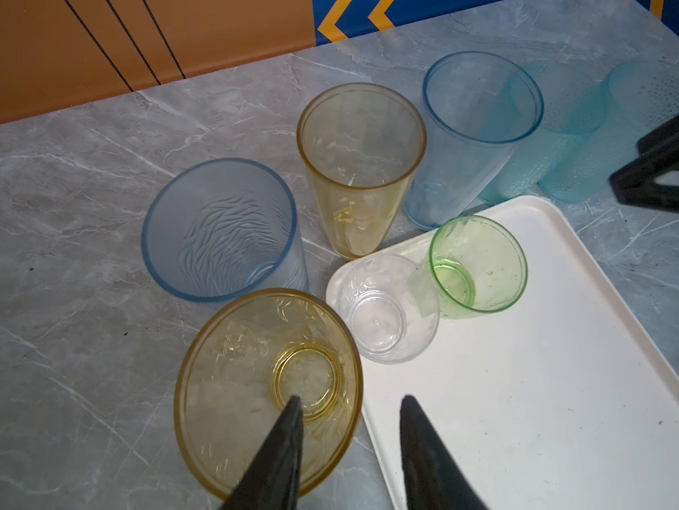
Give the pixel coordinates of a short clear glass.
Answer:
[385, 309]

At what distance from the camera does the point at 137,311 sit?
28.7cm

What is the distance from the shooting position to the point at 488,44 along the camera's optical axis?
0.419m

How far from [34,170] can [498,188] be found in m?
0.525

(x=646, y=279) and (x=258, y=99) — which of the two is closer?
(x=646, y=279)

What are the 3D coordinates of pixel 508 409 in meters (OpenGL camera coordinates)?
(0.148, -0.126, -0.245)

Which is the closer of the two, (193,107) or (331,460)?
(331,460)

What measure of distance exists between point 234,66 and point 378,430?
1.502 ft

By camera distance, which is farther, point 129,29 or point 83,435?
point 129,29

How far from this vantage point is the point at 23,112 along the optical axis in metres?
0.394

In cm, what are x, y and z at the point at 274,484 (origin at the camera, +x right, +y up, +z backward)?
(-1.4, -4.6, -6.4)

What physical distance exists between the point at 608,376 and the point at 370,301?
22.6 cm

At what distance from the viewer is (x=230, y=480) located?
0.124m

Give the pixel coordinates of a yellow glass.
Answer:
[264, 388]

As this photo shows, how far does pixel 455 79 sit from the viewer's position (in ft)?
0.707

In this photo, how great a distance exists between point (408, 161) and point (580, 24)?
506 mm

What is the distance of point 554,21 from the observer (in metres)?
0.437

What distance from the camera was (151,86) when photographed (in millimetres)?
421

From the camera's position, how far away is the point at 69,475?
24.1 cm
